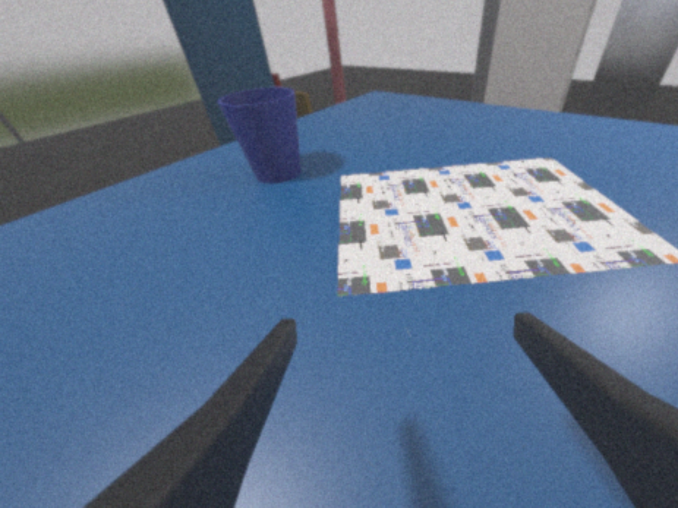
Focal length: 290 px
the spot at pixel (32, 277) lateral offset from jaws (inches)	13.1 left
gripper translation to the cup (inches)	5.5 left, 4.1 up and 10.2 forward
the sheet of paper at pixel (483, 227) left/right from fingers (inches)	3.9 right
